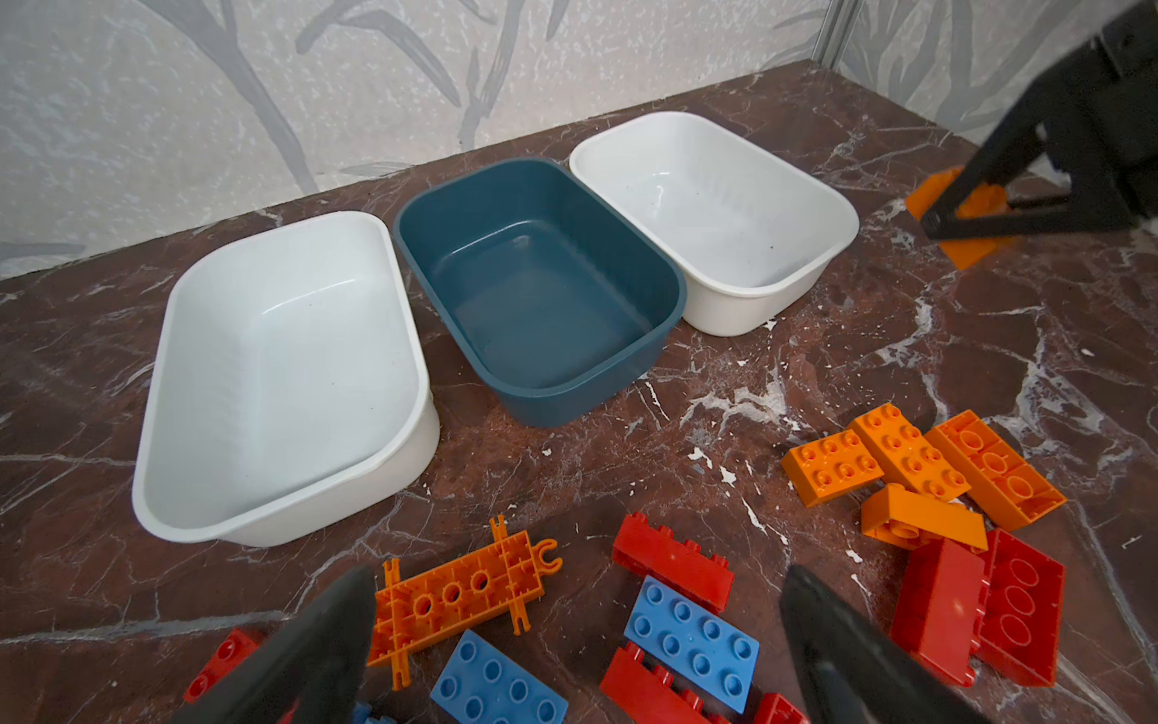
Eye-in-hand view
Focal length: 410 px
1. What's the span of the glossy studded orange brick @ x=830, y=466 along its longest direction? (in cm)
5.3
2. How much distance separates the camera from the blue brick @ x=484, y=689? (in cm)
20.4
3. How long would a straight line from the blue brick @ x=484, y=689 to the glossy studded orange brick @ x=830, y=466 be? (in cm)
23.7
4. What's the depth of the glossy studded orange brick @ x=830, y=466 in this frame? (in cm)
26.3
